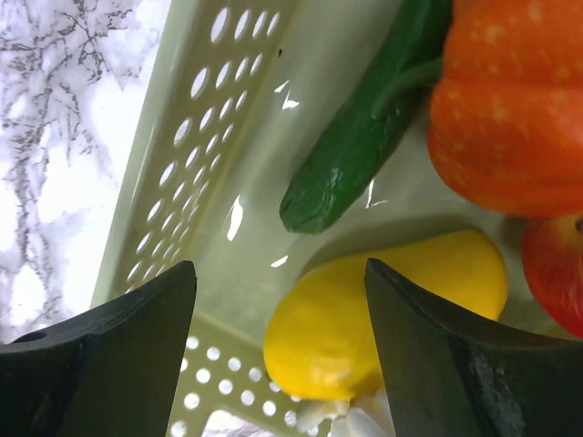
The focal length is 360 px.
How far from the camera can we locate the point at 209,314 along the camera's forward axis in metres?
0.227

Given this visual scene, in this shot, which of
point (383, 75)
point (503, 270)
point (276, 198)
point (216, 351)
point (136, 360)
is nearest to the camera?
point (136, 360)

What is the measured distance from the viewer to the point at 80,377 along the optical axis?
68mm

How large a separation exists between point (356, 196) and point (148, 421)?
0.341 feet

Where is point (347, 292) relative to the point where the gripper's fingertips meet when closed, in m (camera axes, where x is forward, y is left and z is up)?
(0.008, -0.030, -0.012)

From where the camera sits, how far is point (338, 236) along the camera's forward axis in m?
0.182

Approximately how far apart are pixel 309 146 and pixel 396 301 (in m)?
0.086

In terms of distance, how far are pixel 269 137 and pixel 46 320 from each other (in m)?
0.239

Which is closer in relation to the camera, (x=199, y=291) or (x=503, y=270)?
(x=503, y=270)

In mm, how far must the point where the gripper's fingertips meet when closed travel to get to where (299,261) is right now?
47

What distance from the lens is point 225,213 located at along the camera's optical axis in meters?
0.191

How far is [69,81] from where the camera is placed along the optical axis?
0.173m

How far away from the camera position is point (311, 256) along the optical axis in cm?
19.2

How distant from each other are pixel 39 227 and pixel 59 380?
204 millimetres

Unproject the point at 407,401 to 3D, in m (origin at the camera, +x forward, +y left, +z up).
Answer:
(0.095, -0.030, -0.048)

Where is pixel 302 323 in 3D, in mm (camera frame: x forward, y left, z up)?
(159, -4, -46)

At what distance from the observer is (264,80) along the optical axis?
15.2 centimetres

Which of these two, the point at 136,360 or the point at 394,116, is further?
the point at 394,116

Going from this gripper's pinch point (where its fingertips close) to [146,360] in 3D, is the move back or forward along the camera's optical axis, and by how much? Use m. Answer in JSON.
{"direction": "back", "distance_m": 0.051}

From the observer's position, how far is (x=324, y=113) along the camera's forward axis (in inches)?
6.08

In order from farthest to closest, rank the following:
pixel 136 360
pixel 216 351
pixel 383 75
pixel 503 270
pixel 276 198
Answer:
1. pixel 216 351
2. pixel 276 198
3. pixel 503 270
4. pixel 383 75
5. pixel 136 360

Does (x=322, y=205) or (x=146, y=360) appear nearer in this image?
(x=146, y=360)

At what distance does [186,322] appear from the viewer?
0.439 feet

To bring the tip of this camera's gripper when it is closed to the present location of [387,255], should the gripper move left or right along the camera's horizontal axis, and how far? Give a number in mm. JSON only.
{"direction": "right", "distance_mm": 48}

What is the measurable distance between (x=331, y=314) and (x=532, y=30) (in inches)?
4.70

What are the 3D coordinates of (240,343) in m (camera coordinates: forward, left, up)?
(0.224, 0.034, -0.077)
